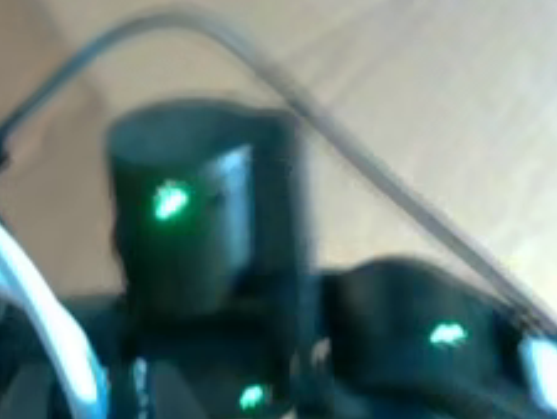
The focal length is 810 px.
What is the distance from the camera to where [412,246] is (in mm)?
965

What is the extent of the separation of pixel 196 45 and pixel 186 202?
687 mm

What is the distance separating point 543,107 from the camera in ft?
2.948

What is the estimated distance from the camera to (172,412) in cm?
8.1

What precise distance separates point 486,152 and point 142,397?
0.869 meters

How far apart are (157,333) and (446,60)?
0.671m

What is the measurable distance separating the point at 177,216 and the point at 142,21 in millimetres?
696

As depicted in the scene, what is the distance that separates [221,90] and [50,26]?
21.7 cm

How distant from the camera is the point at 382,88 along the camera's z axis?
0.909 m

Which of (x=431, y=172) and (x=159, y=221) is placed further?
(x=431, y=172)

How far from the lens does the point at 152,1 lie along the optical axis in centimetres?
90.1

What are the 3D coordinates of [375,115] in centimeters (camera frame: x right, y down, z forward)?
(10.1, -10.5, 92.0)

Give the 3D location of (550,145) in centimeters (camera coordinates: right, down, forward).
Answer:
(27.5, -7.0, 91.2)

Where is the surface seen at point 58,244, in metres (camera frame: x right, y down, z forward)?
(-0.207, 0.034, 0.740)

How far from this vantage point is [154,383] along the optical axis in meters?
0.087

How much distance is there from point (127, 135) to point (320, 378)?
106mm

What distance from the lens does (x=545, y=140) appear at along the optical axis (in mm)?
911

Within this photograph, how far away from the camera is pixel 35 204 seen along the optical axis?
2.404 feet

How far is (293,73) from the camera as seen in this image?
91.3 cm
